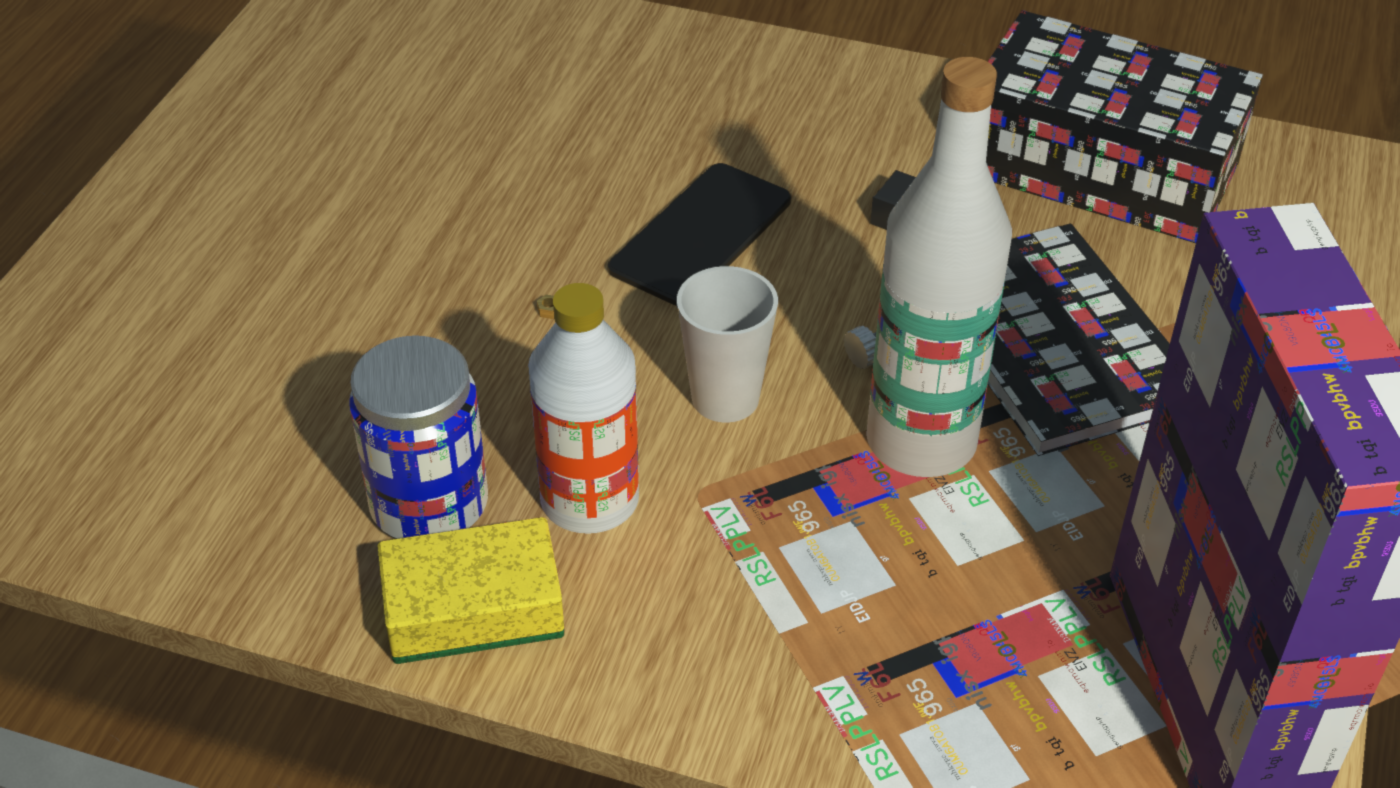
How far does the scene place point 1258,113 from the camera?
283.4 cm

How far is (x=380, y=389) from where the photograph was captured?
1113 mm

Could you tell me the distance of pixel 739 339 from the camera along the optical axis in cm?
119.2

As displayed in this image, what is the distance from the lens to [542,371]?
1108 millimetres

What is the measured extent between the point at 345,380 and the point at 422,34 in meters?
0.424

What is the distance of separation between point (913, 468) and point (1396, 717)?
1091mm

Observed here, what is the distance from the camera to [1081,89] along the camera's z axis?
4.549 ft

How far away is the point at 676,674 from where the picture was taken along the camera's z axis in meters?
1.112

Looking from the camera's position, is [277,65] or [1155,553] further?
[277,65]

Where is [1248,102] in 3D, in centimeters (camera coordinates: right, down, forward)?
(41.3, -21.9, 137.6)

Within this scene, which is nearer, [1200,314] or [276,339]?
[1200,314]

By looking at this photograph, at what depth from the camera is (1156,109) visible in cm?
136.9

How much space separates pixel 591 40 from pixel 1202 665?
81.5cm

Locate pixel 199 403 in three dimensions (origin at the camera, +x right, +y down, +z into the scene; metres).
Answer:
(-0.348, 0.007, 1.271)

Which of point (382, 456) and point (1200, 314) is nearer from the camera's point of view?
point (1200, 314)

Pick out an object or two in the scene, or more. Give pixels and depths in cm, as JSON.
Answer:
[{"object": "bottle", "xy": [941, 291], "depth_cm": 110.7}, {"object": "jar", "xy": [418, 437], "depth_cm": 111.0}]

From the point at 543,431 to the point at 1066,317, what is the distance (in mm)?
409

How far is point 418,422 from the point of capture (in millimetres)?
1103
